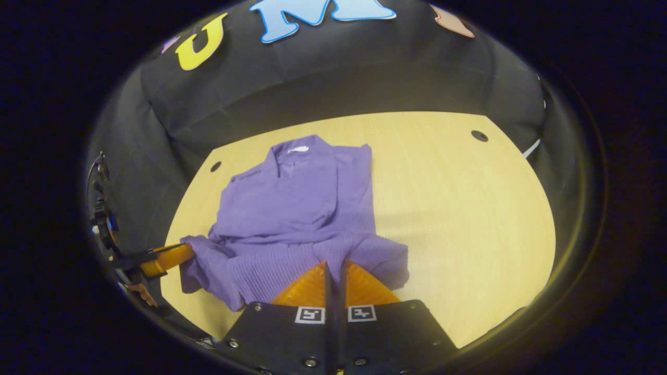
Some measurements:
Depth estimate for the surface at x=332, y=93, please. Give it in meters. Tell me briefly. Along the camera's viewing axis, the surface at x=332, y=93 is 0.410 m out.
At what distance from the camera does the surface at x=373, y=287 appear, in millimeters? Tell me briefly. The surface at x=373, y=287 appears at a camera distance of 94 mm.
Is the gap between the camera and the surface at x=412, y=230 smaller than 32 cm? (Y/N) Y
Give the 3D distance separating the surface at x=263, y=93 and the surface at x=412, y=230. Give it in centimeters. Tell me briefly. The straight-line distance between the surface at x=263, y=93 and the surface at x=412, y=230 is 56.0 cm.
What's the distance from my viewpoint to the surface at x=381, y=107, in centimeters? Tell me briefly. The depth of the surface at x=381, y=107 is 44.5 cm.
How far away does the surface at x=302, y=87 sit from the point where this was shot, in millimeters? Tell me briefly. The depth of the surface at x=302, y=87 is 390 mm.
